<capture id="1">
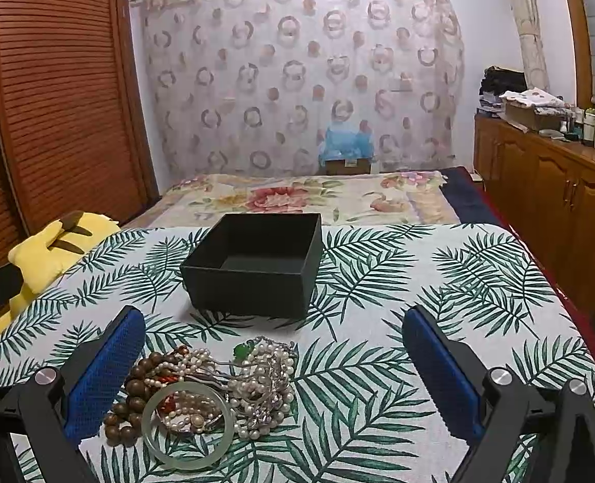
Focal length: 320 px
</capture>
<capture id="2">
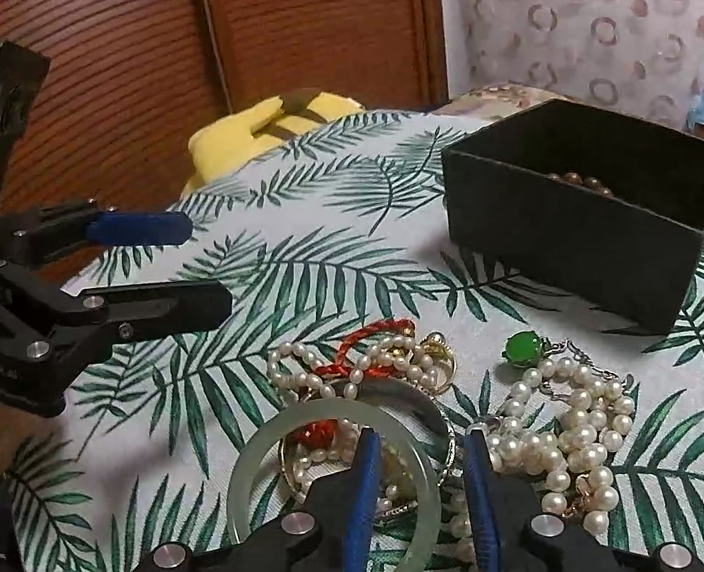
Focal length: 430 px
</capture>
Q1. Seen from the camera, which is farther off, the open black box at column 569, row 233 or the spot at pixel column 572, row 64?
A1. The spot at pixel column 572, row 64.

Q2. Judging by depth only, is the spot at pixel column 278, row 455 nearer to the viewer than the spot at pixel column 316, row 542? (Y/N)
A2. N.

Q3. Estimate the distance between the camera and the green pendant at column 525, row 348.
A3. 5.8 inches.

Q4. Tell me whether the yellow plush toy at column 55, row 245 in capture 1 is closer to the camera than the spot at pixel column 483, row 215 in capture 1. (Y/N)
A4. Y.

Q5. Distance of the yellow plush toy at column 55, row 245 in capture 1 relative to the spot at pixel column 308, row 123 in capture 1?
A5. 72.5 inches.

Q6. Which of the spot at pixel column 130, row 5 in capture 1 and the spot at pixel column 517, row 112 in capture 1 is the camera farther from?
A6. The spot at pixel column 130, row 5 in capture 1.

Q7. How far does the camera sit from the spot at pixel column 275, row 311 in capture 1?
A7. 12.1 inches.

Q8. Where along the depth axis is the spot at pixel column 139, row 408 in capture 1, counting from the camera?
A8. 7.9 inches.

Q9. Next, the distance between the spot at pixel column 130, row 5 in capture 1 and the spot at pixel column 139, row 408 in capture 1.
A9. 106.9 inches.

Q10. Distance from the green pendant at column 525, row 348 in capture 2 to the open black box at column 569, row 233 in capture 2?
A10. 2.2 inches.

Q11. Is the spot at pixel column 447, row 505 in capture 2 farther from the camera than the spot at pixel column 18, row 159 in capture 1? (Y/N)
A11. N.

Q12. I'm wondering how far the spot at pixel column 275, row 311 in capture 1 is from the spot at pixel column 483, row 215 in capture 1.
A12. 40.9 inches.

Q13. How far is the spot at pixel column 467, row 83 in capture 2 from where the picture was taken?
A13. 85.8 inches.

